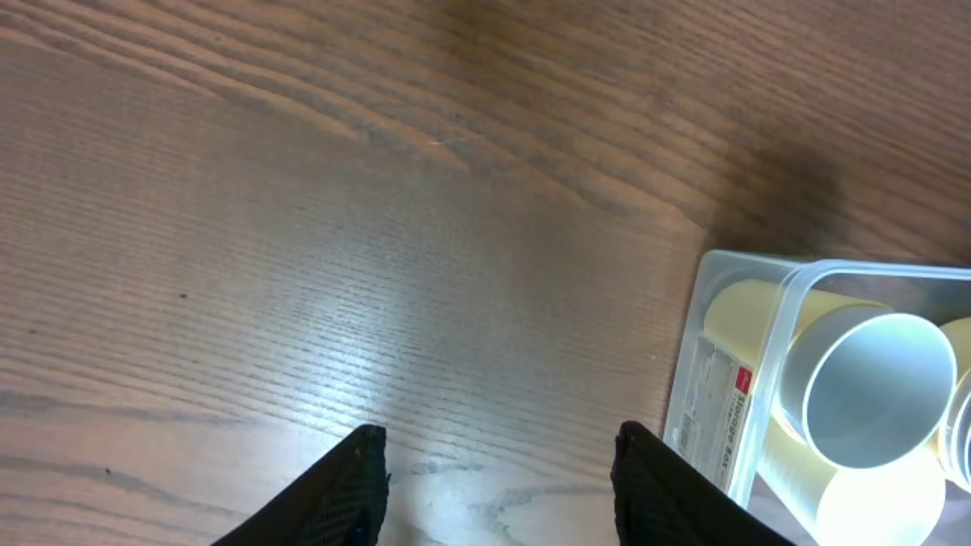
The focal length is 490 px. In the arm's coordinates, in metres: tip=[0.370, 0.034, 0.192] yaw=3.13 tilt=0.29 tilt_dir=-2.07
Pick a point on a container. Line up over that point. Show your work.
Container: pixel (725, 384)
Going straight down, the gripper lands at: (439, 263)
Offset right in the picture ≈ 0.145 m
Offset up in the picture ≈ -0.053 m
Picture right, in the arm's axes = (cos(yaw), sin(yaw)) = (cos(3.13), sin(3.13)) = (-1.000, 0.012)
Picture up, in the arm's axes = (-sin(yaw), cos(yaw)) = (-0.012, -1.000)
Move = offset right × picture right + offset up × picture up = 0.145 × (-1.000, 0.012) + (-0.053) × (-0.012, -1.000) = (-0.144, 0.055) m
Goal = tip + move = (0.370, 0.034) + (-0.144, 0.055) = (0.226, 0.089) m
Length of the move = √((-0.144)² + 0.055²) = 0.154 m
Lined up before moving (within 0.02 m)? 0.154 ≥ 0.02, so no
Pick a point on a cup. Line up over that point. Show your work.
Cup: pixel (871, 369)
Going straight down, the gripper lands at: (439, 263)
Offset right in the picture ≈ 0.207 m
Offset up in the picture ≈ -0.040 m
Picture right, in the arm's axes = (cos(yaw), sin(yaw)) = (cos(3.13), sin(3.13)) = (-1.000, 0.012)
Picture up, in the arm's axes = (-sin(yaw), cos(yaw)) = (-0.012, -1.000)
Move = offset right × picture right + offset up × picture up = 0.207 × (-1.000, 0.012) + (-0.040) × (-0.012, -1.000) = (-0.207, 0.042) m
Goal = tip + move = (0.370, 0.034) + (-0.207, 0.042) = (0.163, 0.076) m
Length of the move = √((-0.207)² + 0.042²) = 0.211 m
Lined up before moving (within 0.02 m)? 0.211 ≥ 0.02, so no
